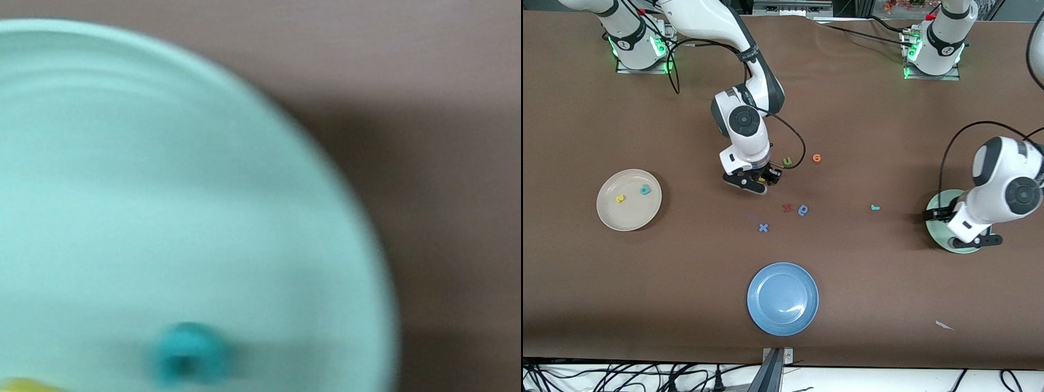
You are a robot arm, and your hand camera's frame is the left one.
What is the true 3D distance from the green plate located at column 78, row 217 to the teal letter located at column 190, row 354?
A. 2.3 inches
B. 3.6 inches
A.
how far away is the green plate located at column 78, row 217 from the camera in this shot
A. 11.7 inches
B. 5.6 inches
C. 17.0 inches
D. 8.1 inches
D.
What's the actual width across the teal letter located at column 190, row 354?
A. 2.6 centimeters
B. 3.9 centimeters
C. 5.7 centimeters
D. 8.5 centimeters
A.
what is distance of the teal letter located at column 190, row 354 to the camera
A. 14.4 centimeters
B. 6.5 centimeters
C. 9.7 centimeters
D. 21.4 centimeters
D.
